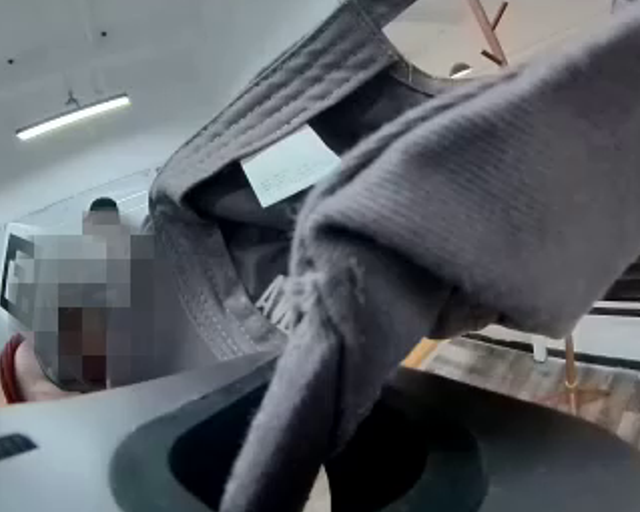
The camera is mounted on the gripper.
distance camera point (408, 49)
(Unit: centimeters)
519.5
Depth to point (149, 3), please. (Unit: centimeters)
218.2
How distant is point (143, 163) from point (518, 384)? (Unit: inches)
183.7
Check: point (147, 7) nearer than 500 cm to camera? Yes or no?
Yes.
